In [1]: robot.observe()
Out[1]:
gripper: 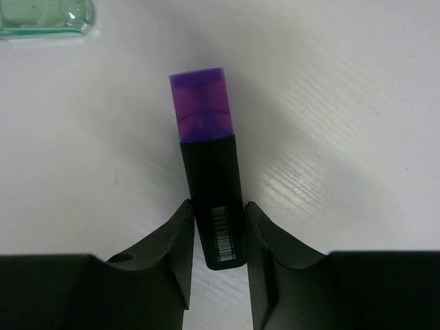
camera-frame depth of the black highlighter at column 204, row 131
12.5cm
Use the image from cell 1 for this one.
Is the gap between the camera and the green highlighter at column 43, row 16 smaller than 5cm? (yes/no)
no
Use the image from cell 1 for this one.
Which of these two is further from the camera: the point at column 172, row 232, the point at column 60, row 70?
the point at column 60, row 70
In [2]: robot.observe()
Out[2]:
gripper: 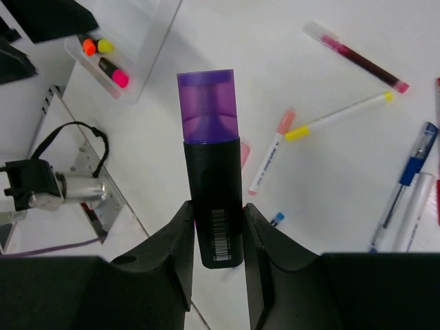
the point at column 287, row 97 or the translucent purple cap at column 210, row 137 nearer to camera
the translucent purple cap at column 210, row 137
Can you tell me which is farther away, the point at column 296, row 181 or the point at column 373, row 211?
the point at column 296, row 181
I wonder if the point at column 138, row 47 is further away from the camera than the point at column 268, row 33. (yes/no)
yes
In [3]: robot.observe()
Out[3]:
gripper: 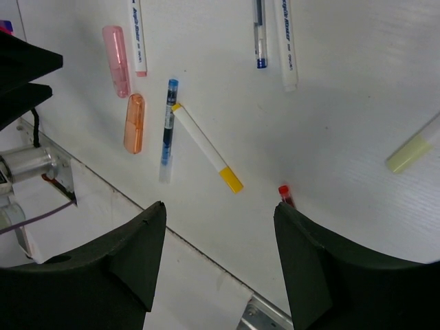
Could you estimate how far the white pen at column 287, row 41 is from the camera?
21.4cm
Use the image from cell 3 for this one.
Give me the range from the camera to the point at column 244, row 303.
36.6cm
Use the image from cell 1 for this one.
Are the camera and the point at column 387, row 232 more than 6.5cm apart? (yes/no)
yes
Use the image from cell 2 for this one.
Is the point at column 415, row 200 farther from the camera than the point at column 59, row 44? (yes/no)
no
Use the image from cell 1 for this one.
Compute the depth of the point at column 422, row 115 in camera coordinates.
13.7cm
